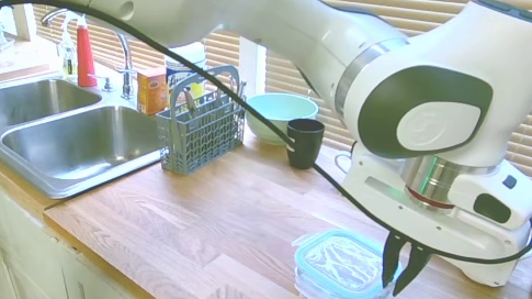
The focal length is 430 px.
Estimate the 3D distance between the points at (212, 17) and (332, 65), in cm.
15.5
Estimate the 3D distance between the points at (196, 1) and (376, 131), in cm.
17.8
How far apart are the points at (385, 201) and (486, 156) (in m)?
0.125
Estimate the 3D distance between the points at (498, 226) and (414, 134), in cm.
14.5
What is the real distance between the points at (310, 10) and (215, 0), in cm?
16.3
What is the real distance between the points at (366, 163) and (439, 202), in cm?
8.9
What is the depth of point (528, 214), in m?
0.376
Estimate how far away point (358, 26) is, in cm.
39.0
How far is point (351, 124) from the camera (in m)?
0.361
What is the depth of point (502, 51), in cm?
32.9
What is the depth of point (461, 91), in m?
0.320
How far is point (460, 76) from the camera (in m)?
0.323
